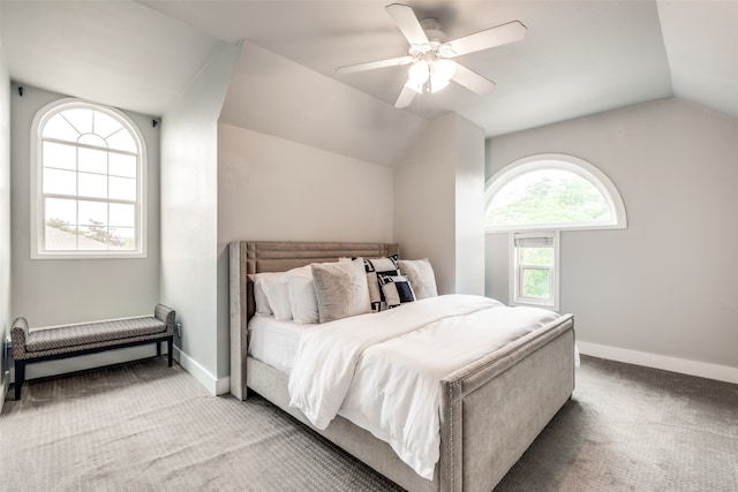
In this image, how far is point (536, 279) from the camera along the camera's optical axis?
13.9ft

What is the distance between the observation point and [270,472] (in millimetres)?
1826

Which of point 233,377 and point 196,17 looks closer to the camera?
point 196,17

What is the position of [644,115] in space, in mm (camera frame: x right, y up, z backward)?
(2849, 1350, -3480)

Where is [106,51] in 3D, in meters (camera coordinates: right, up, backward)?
(-2.08, 1.54, -2.66)

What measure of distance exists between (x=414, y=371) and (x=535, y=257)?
132 inches

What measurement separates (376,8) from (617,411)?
3.28 m

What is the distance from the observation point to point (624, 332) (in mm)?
3598

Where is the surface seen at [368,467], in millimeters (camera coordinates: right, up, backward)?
(-3, -1249, -1896)

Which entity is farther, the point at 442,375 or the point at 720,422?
the point at 720,422

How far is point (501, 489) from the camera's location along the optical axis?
5.58 feet

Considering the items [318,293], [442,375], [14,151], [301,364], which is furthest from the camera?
[14,151]

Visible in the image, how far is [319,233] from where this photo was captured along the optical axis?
3543 mm

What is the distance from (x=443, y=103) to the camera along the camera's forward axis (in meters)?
3.53

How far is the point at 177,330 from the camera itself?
356cm

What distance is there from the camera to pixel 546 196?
164 inches

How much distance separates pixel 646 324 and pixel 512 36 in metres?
3.30

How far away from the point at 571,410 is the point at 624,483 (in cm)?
79

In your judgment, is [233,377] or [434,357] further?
[233,377]

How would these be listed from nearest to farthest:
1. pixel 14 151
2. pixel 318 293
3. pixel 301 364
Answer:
pixel 301 364 < pixel 318 293 < pixel 14 151

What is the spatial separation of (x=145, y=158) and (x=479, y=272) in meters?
4.19

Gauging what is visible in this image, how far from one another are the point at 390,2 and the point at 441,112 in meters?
1.89

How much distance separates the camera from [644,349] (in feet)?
11.4
